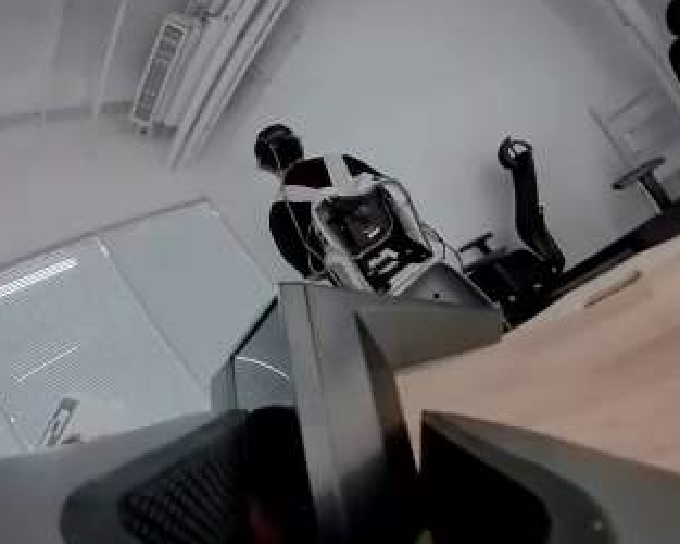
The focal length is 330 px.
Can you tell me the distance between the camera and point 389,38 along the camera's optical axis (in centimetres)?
187.5

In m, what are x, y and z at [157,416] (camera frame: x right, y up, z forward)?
(-1.129, -0.916, 1.816)

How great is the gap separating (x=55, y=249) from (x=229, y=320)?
4.478 feet

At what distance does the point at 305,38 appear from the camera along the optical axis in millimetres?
2127

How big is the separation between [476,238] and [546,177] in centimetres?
57.4

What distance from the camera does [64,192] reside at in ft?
6.507

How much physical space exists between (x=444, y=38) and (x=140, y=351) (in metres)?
2.790

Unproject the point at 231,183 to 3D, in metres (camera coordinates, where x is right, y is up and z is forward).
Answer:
(-1.003, 0.810, 2.882)

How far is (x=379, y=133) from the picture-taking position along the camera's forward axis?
214.3cm

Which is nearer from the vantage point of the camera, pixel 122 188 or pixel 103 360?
pixel 103 360

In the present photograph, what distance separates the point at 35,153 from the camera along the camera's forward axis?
1900 millimetres

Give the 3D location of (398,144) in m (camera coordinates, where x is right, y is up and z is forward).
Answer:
(0.400, 0.854, 2.110)

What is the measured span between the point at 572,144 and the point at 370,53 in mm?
1415

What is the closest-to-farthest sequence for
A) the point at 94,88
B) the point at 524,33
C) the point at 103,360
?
the point at 524,33 → the point at 103,360 → the point at 94,88

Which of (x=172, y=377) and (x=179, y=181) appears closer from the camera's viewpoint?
(x=172, y=377)

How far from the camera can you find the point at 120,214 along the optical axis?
2.240 metres

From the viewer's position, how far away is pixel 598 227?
65.82 inches

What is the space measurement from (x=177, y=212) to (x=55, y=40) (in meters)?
1.616

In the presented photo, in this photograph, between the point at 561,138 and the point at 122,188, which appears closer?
the point at 561,138

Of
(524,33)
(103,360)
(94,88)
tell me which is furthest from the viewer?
(94,88)

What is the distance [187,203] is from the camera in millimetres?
2694

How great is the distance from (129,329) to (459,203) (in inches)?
91.50

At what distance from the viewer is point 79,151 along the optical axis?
85.14 inches
